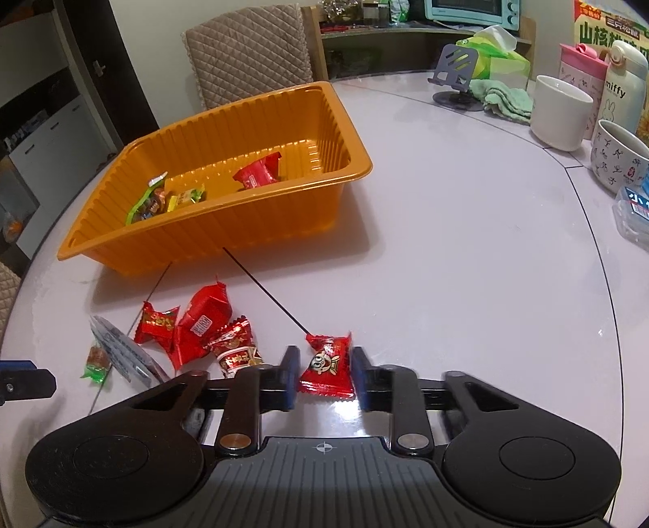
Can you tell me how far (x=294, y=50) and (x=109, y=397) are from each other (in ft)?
3.732

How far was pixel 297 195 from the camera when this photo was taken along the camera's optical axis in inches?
7.88

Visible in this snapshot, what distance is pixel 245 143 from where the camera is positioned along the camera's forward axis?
334mm

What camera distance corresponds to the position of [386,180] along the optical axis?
278 mm

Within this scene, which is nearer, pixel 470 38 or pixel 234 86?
pixel 470 38

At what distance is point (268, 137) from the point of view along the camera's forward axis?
1.095 feet

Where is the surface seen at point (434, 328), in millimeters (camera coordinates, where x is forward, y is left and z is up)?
(182, -70, -30)

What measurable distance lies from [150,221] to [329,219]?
0.137 meters

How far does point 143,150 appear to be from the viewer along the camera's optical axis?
1.048 feet

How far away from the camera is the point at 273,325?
7.93 inches

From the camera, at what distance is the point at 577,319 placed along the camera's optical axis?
16.2cm

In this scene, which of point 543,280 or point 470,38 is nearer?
point 543,280

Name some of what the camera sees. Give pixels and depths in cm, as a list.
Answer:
- tabletop (466, 284): 19.7 cm
- orange tray (211, 227): 21.6 cm
- red candy (326, 367): 15.6 cm

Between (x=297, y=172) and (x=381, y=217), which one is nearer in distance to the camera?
(x=381, y=217)

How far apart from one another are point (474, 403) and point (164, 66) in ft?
4.928

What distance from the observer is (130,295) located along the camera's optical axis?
24.2 centimetres

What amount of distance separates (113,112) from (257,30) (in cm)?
245.4

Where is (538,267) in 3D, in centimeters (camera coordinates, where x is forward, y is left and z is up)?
(19.3, -16.6, 1.1)
